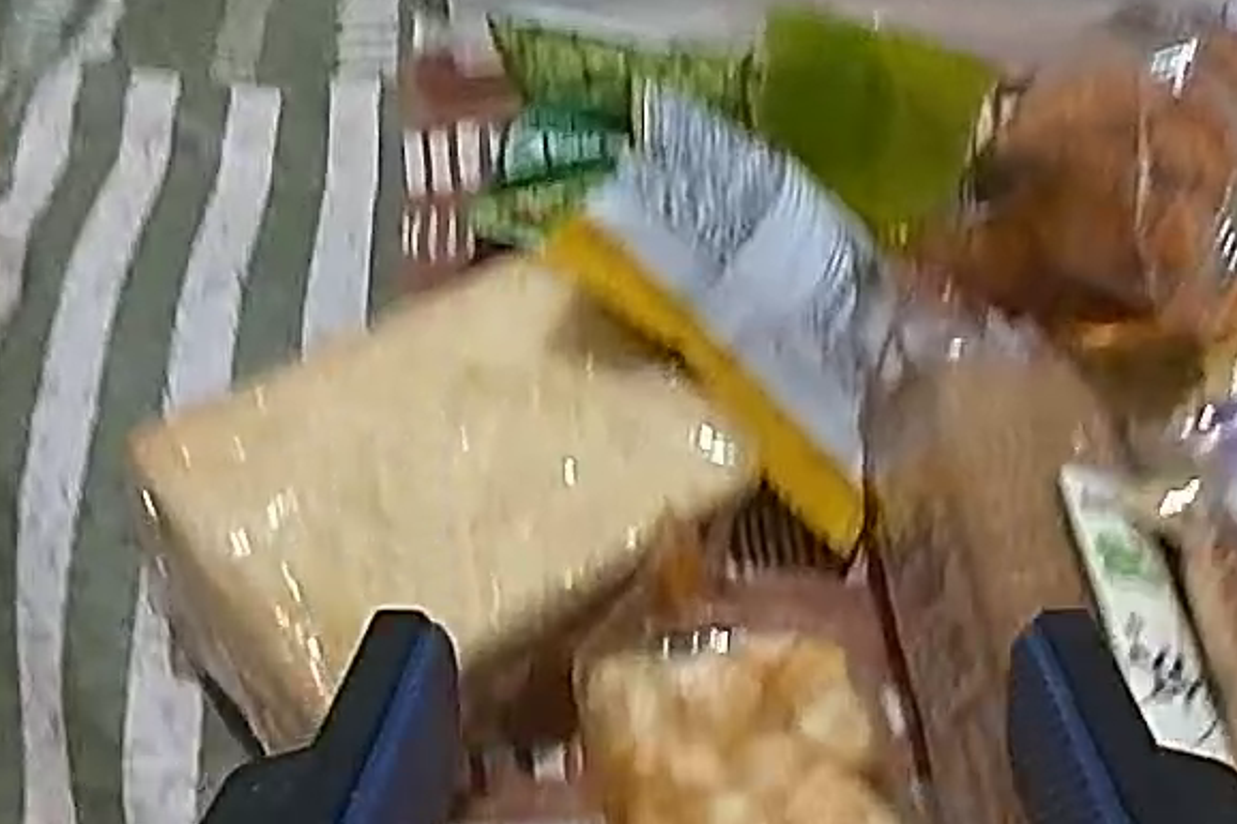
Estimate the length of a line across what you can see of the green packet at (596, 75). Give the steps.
Real size ≈ 5.2 cm
Edges: (500, 61), (752, 99)
Size in pixels = √((752 − 500)² + (99 − 61)²) = 255 px
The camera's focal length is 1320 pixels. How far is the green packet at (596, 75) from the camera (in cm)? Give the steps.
Distance = focal length × real size ÷ size in pixels = 1320 × 5.2 ÷ 255 = 26.9 cm
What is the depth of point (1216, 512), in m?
0.167
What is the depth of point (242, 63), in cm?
28.8
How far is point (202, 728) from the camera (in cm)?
17.0
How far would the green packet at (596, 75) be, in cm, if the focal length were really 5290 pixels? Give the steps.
Distance = focal length × real size ÷ size in pixels = 5290 × 5.2 ÷ 255 = 107.9 cm
